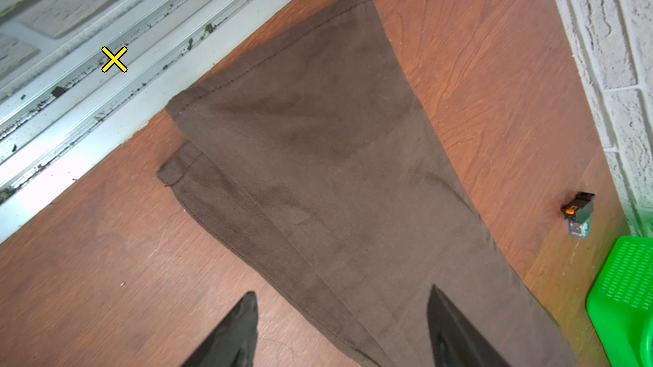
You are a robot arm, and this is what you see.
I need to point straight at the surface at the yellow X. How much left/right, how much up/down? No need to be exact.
19 centimetres left / 7 centimetres up
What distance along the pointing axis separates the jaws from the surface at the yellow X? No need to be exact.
17 centimetres
